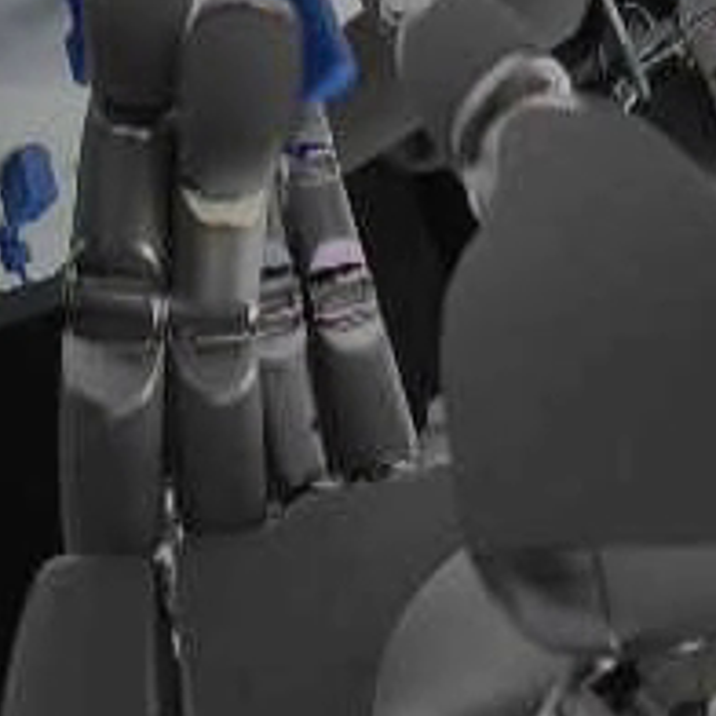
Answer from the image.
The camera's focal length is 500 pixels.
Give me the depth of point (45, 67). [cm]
12.5 centimetres
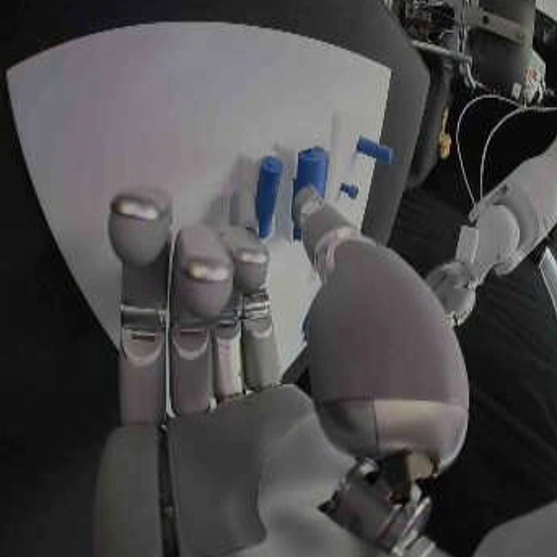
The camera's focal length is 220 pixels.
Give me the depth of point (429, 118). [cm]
101.5 centimetres
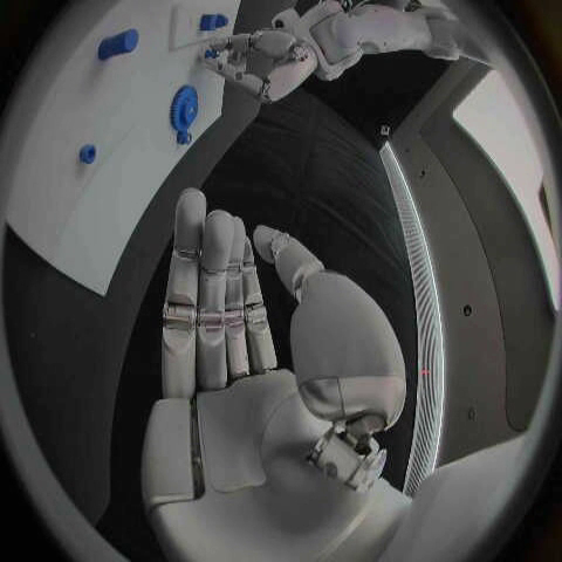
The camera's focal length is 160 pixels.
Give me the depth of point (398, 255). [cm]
135.1 centimetres
